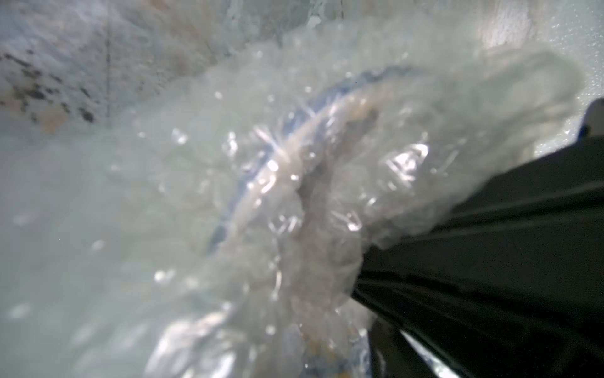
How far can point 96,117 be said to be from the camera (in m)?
0.073

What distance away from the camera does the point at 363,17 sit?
0.111 metres

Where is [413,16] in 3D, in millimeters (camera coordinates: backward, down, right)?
(-128, -99, 70)

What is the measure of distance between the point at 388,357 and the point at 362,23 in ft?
0.463

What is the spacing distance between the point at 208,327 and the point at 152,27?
0.342 ft

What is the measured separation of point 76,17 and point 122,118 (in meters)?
0.029

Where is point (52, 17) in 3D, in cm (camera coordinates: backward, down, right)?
(-6.5, -5.0, -7.5)

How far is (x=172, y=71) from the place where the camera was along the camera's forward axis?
0.080 m

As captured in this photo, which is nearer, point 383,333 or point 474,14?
point 383,333

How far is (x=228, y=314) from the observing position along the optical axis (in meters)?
0.083

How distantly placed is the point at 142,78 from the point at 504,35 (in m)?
0.260

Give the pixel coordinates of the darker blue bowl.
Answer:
[229,209]

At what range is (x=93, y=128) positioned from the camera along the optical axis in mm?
73

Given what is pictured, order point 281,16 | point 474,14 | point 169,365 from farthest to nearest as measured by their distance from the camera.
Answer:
point 474,14 → point 281,16 → point 169,365

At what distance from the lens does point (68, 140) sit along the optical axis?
2.81 inches

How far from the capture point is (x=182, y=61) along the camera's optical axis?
0.265 ft

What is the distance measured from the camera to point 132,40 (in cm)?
7.3

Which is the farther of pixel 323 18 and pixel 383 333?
pixel 323 18
